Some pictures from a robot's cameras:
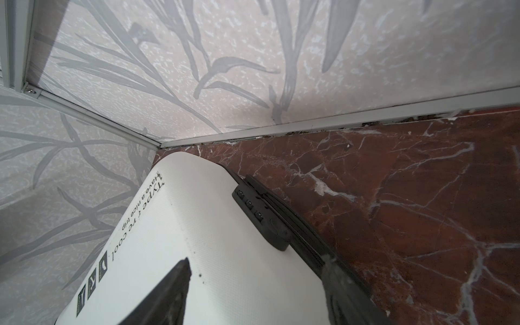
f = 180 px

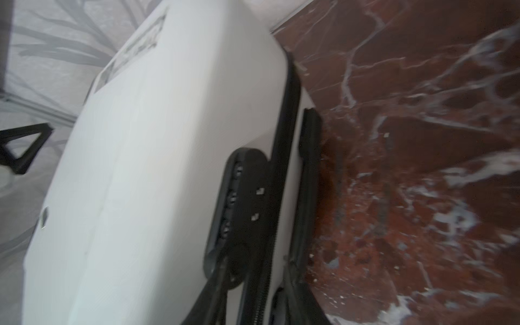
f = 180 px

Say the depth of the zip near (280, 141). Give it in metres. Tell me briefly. It's roughly 0.139m from the lens.
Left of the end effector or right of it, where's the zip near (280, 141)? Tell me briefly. For the zip near (280, 141), it's right.
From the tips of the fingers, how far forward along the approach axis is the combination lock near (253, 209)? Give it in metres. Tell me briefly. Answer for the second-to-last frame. 0.083m ahead.
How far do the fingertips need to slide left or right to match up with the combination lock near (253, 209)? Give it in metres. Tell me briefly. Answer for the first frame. 0.002m to the right or so.
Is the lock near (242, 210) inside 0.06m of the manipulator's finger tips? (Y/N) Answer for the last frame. Y
